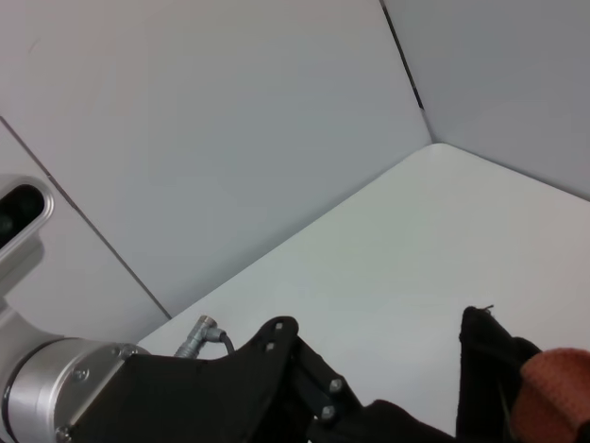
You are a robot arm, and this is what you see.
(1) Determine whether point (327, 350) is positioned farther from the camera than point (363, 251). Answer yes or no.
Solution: No
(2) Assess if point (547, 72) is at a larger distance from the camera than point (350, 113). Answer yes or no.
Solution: No
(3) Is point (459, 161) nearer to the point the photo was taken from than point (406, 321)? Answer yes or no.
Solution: No
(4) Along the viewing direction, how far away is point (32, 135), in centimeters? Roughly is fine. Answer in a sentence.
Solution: Point (32, 135) has a depth from the camera of 59 centimeters.
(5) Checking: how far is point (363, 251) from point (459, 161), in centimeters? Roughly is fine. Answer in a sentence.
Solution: The Euclidean distance from point (363, 251) to point (459, 161) measures 18 centimeters.
